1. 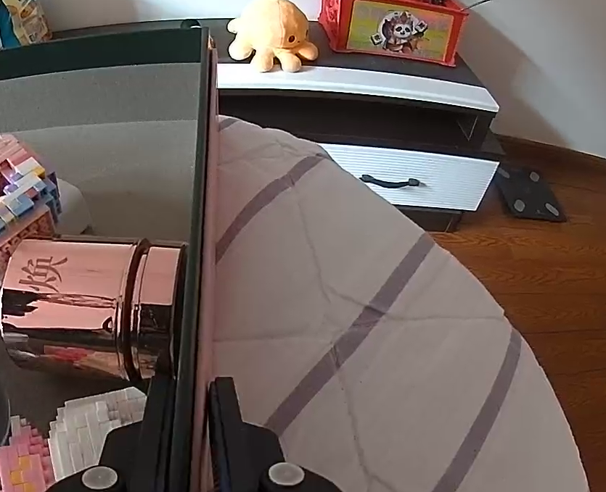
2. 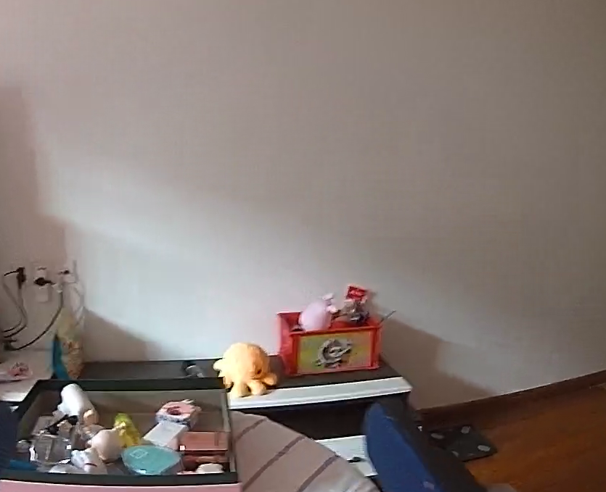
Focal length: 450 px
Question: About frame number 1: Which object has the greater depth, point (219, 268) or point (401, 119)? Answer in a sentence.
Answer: Between point (401, 119) and point (219, 268), the one that lies farther from the camera is point (401, 119).

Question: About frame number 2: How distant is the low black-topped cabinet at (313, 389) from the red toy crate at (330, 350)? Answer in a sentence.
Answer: The actual distance between the red toy crate at (330, 350) and the low black-topped cabinet at (313, 389) is close to 16.6cm.

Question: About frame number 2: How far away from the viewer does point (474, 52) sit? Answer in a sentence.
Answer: Point (474, 52) appears at a camera distance of 175.9cm.

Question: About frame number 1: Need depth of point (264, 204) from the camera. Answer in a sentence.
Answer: The camera sees point (264, 204) at a depth of 19.8cm.

